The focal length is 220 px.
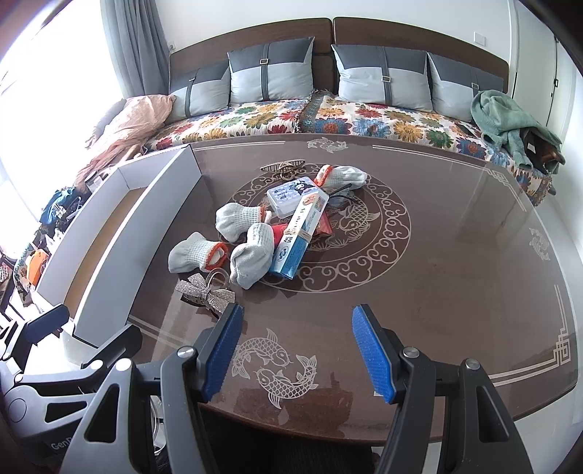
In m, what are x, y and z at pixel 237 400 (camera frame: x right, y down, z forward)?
(-0.074, 0.189, 0.232)

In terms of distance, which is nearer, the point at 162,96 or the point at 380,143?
the point at 380,143

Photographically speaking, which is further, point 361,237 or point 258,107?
point 258,107

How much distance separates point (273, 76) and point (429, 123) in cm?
93.0

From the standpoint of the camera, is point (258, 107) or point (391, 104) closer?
point (391, 104)

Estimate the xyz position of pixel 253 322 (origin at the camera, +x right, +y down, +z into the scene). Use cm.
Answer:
(-5.9, 10.0, 29.8)

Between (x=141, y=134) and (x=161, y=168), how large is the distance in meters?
0.929

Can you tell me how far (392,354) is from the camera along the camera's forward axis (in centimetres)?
7.8

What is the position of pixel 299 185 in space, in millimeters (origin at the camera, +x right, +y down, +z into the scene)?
(8, -126, 417)

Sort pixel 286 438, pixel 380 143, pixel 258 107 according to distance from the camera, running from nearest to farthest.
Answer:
pixel 286 438 → pixel 380 143 → pixel 258 107

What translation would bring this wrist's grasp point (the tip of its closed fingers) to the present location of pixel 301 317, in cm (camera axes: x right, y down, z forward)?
(0.7, 5.4, 16.6)

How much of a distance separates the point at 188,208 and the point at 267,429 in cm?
46.6

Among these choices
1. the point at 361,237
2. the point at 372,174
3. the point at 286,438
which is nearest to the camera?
the point at 286,438

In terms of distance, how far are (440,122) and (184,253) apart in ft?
4.203

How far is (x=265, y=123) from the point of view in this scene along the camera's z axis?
2.985 feet

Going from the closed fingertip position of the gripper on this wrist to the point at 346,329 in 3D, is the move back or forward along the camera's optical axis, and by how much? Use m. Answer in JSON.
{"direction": "forward", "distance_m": 0.149}

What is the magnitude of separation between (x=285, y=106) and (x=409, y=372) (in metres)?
1.298

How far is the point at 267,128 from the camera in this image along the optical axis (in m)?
0.907

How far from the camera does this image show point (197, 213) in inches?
17.91

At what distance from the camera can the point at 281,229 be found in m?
0.354

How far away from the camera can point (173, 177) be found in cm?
43.7

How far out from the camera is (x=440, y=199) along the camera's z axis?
1.333 ft

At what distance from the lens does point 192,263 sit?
0.338m

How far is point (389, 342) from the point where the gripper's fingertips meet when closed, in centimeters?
5.9

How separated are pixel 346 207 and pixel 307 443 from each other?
0.393 meters

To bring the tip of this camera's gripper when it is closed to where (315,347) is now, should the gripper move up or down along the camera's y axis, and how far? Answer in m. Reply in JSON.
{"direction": "down", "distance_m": 0.087}

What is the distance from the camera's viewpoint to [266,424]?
0.211 m
